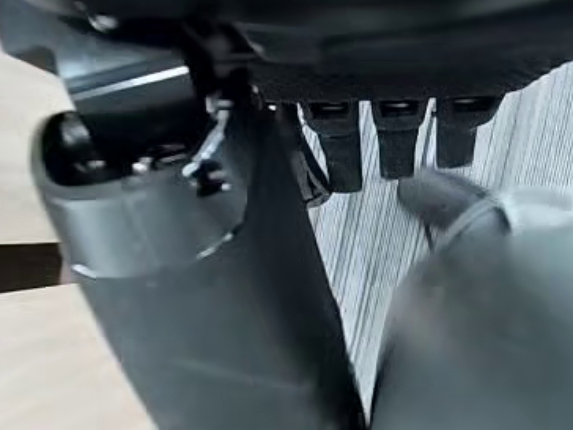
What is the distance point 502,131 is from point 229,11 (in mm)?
559

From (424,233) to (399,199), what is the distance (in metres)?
0.053

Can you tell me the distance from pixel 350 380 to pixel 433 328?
0.019m

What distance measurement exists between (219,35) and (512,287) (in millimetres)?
67

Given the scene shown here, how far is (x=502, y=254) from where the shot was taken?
0.096 metres

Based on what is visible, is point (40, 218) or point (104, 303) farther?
point (40, 218)

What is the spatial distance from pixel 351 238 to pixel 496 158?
0.660ft

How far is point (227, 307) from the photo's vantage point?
0.064 meters

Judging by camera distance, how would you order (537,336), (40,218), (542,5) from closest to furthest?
(542,5), (537,336), (40,218)

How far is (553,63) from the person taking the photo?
62 millimetres

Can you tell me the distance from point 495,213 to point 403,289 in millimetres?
38

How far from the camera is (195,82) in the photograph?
0.059 meters

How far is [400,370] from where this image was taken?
87 millimetres

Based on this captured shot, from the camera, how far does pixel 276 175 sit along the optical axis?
65 mm

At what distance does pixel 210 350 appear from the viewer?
0.222ft

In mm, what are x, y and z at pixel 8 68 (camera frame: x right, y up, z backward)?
(-219, 117, -416)

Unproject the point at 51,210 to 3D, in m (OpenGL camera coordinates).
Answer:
(-0.027, 0.000, -0.060)

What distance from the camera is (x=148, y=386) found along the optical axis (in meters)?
0.073

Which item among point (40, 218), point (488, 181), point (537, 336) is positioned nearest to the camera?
point (537, 336)

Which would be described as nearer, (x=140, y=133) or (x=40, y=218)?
(x=140, y=133)

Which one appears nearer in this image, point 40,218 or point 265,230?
point 265,230

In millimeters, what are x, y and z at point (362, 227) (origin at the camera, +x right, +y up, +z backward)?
(97, -16, -591)

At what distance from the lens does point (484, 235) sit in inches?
4.40
